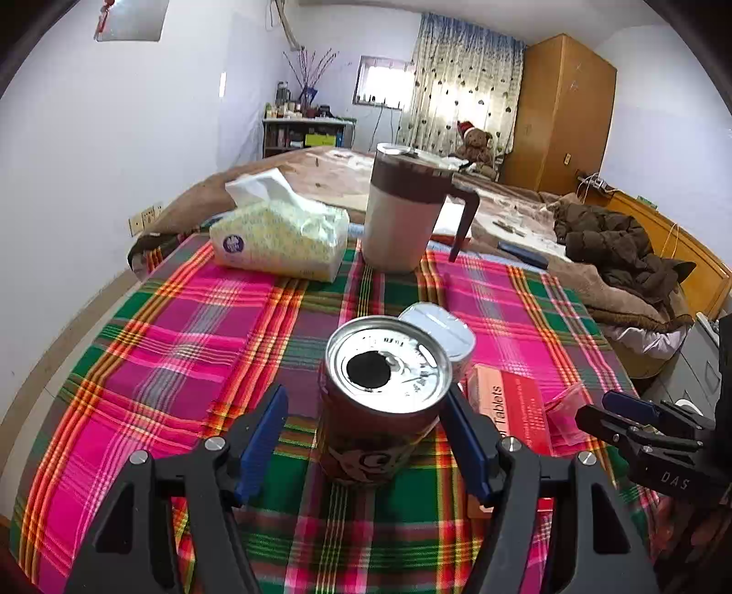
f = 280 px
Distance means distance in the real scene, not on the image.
Tell me how far it is between pixel (x=407, y=115) and pixel (x=425, y=447).
Answer:
The distance is about 103.7 inches.
Distance of pixel (x=480, y=160) from the lens?
Answer:
Somewhere near 80.7 inches.
Determine whether pixel (x=400, y=94) is positioned at a distance of less than 50 inches from the camera. Write 1 for yes and 0 for no.
Answer:
0
